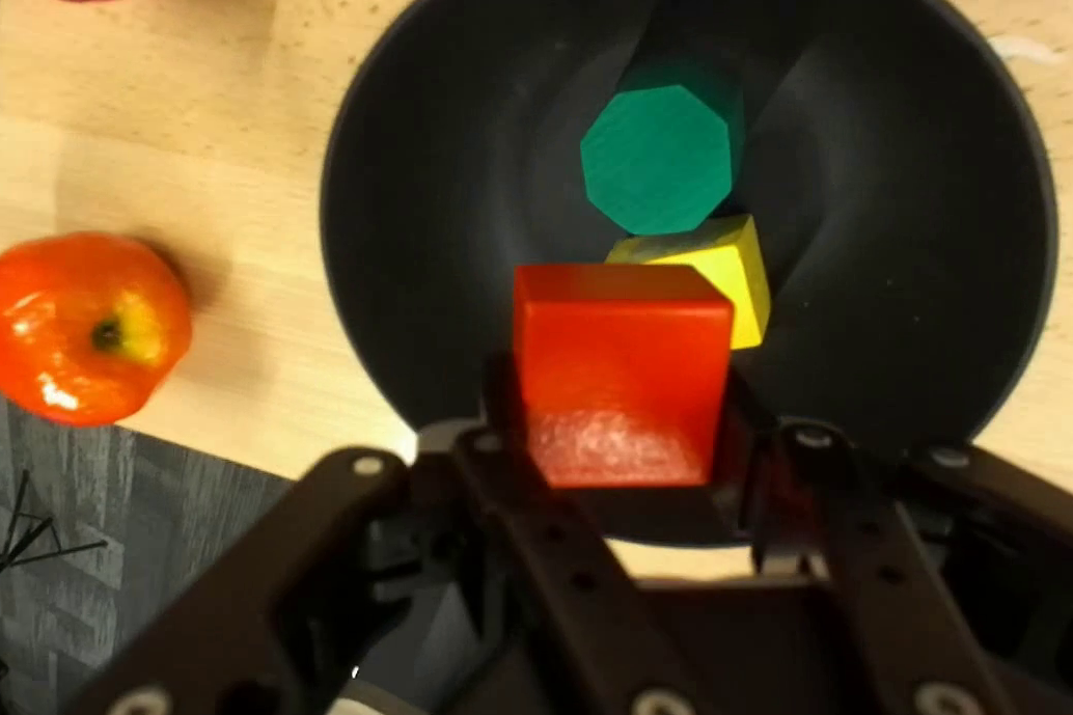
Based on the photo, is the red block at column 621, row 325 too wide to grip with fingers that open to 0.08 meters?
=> No.
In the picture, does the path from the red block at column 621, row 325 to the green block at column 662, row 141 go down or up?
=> up
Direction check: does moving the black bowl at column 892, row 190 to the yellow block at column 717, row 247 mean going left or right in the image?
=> left
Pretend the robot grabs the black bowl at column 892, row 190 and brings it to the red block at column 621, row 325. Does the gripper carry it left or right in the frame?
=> left
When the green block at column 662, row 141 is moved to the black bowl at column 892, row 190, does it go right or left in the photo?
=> right
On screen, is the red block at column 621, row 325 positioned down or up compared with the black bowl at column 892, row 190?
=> down
